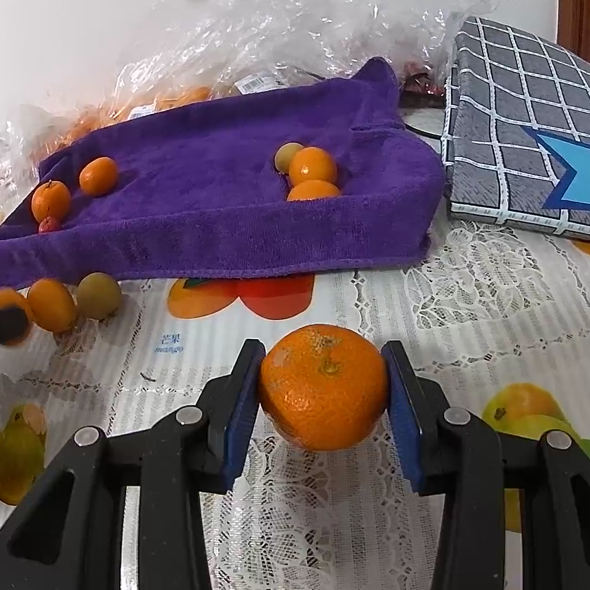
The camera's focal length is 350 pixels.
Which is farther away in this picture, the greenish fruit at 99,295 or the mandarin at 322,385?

It's the greenish fruit.

